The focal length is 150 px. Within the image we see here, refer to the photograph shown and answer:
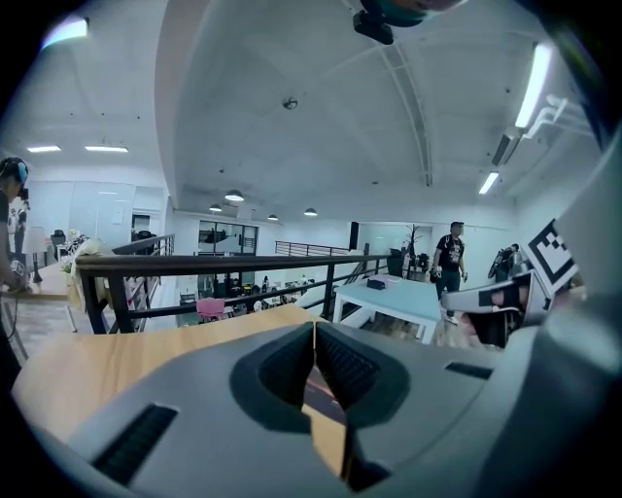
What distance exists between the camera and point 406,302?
943 millimetres

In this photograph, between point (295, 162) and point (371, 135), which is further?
point (295, 162)

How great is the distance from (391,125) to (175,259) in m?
3.543

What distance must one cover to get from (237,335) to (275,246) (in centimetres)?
732.6

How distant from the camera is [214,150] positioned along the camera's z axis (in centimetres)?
298.3

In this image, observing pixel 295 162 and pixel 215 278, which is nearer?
pixel 295 162

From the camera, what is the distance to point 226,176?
4.447 m

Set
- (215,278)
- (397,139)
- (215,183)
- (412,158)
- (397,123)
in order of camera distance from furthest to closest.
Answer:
(215,278) → (215,183) → (412,158) → (397,139) → (397,123)

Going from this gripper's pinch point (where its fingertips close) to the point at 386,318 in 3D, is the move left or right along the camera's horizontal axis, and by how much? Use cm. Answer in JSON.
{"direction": "right", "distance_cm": 124.9}

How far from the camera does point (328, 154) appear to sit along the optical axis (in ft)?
10.953

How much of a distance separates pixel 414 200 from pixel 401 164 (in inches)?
53.76

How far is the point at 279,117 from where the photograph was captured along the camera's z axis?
7.167ft

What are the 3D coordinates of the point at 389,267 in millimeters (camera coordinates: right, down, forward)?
(1298, 306, 2242)

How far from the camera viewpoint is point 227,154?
322.8 centimetres

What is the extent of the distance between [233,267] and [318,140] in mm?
3409

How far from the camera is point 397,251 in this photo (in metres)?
2.340

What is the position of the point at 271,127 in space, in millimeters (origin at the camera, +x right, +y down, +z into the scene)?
(-809, -2522, 2466)

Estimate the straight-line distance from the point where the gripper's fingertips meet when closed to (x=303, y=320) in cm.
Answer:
61.1

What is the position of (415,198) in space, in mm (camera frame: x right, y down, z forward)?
(3355, -1625, 3973)

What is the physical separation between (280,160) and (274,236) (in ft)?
14.322

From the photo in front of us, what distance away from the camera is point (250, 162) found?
147.44 inches

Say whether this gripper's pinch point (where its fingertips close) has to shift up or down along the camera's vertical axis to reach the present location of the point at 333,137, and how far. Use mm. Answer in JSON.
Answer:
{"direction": "up", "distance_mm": 2486}

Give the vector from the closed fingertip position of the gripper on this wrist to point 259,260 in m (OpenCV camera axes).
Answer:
(-0.283, 0.005, 0.659)

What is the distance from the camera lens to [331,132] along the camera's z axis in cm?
256.6

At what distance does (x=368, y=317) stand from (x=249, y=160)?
4.678 meters

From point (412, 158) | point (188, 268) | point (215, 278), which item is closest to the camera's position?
point (188, 268)

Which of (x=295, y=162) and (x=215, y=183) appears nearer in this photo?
(x=295, y=162)
